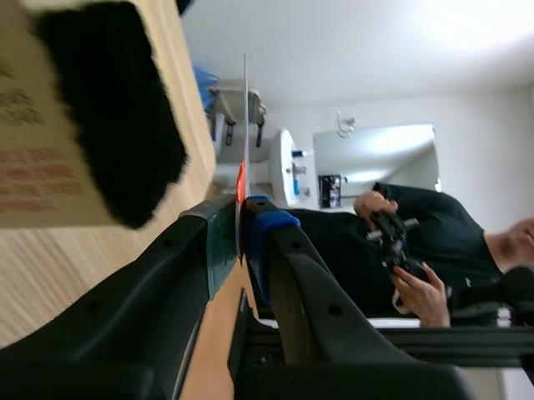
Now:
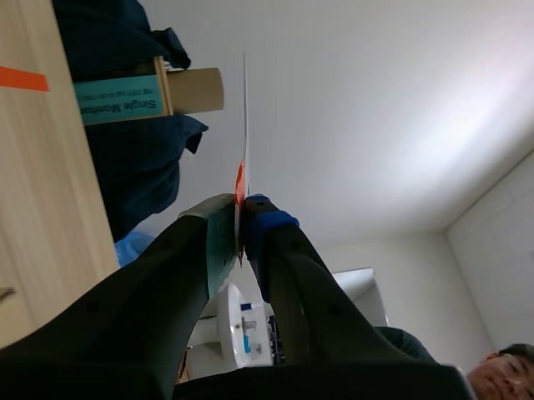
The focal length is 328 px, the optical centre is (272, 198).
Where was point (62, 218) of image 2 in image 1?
out of view
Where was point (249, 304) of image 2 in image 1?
[300, 152]
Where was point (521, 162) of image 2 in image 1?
out of view
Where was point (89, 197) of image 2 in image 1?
out of view
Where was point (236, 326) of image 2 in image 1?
[287, 170]
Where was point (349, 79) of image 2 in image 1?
out of view
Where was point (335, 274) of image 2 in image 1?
[391, 129]
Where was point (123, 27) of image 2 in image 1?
out of view
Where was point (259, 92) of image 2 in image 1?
out of view
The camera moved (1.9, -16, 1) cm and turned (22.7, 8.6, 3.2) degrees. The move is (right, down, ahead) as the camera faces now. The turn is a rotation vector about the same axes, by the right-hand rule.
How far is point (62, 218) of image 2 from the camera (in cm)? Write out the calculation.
Match in image 1: out of view, so can't triangulate
Estimated depth: about 38.9 cm
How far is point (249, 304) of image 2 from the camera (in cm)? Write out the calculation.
Match in image 1: (300, 152)
Lens distortion: small
Without the rotation = (300, 152) rotated by (-22.7, -8.6, -3.2) degrees = (251, 284)
Shift in y = 284 - 304 = -20 px
Pixels from centre = 284 - 198 = 86 px
Depth = (focal length * move down - pixels from centre * move ahead) / shift = (328 * (-16) - 86 * 1) / (-20) = (-5248 - 86) / (-20) = -5334 / (-20) = 266.7 cm
